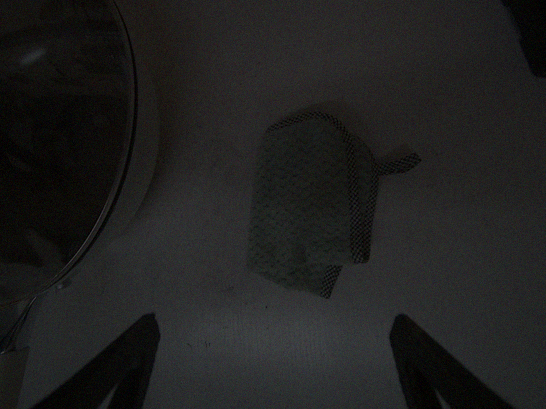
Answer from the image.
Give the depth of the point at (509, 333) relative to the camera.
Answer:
194 mm.
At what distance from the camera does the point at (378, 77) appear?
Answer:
222 mm.
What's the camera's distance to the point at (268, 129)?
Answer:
233 mm.
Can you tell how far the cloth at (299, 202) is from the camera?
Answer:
210 mm.
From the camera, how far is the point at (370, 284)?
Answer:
216 mm.
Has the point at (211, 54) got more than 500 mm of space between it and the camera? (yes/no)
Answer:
No.
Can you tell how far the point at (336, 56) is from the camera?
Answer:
231 mm.
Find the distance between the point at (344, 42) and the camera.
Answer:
229 mm.
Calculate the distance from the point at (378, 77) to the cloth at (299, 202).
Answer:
138 mm.
